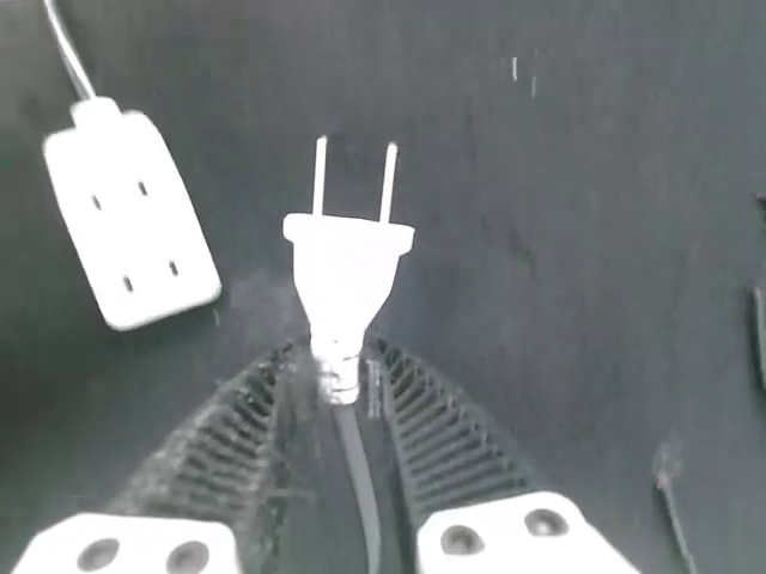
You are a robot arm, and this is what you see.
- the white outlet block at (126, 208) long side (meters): 0.06
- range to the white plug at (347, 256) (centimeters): 11
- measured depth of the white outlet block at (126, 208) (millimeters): 142
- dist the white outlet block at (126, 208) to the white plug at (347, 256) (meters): 0.07
